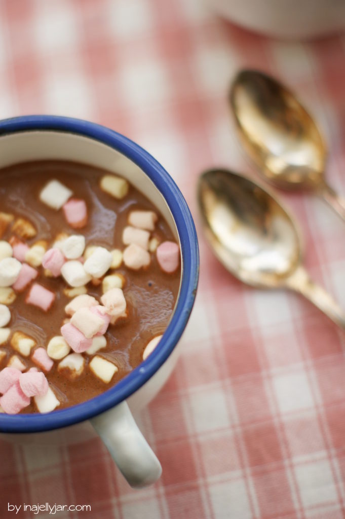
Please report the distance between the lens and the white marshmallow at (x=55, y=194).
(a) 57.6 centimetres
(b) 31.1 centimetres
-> (b)
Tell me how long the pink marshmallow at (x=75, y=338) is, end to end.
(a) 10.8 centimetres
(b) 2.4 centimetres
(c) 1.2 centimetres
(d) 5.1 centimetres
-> (c)
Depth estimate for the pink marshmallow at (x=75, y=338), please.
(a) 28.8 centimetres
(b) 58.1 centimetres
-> (a)
